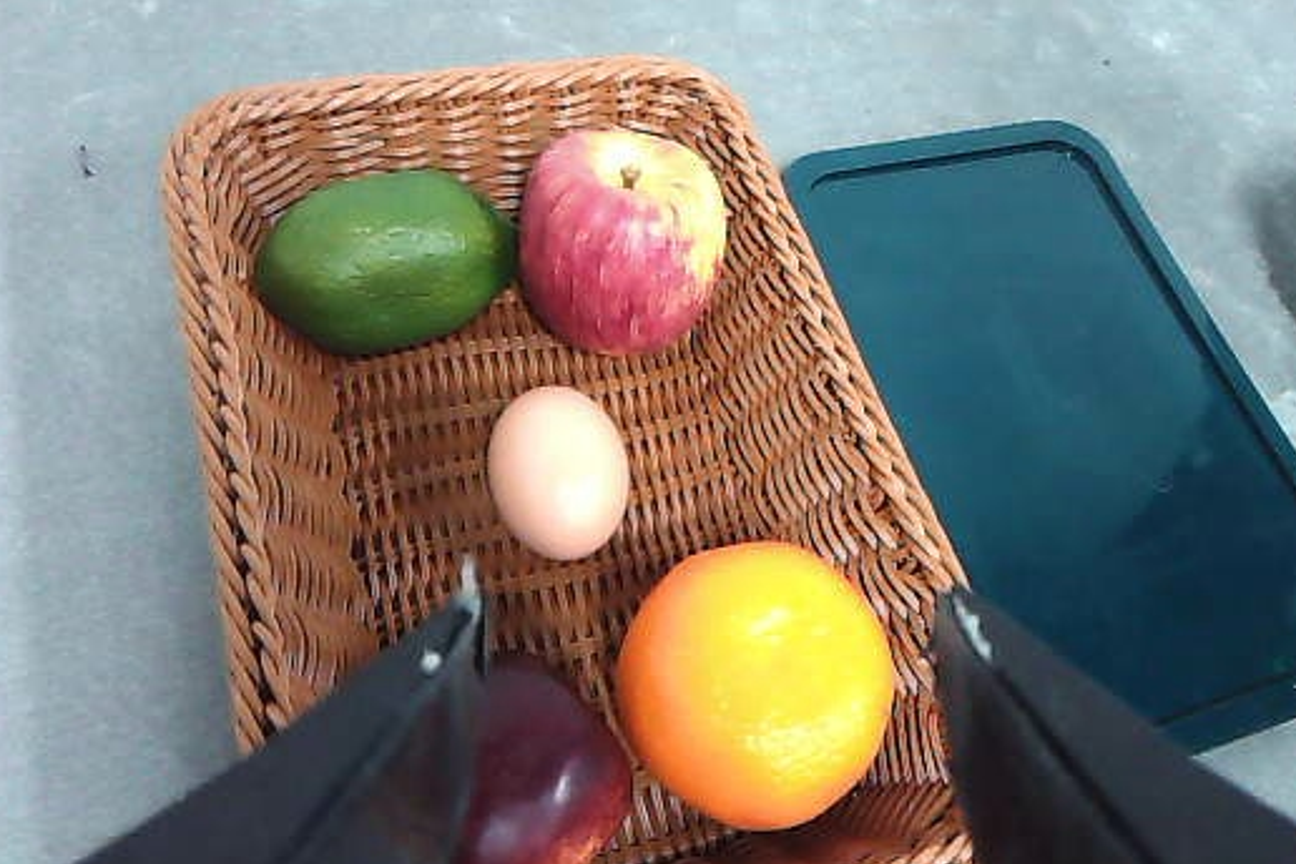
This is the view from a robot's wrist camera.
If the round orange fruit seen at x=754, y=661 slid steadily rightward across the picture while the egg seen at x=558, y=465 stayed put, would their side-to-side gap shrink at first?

no

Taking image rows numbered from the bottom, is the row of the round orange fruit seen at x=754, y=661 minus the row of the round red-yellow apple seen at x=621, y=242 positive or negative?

negative

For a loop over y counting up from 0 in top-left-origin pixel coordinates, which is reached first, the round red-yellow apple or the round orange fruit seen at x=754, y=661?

the round red-yellow apple

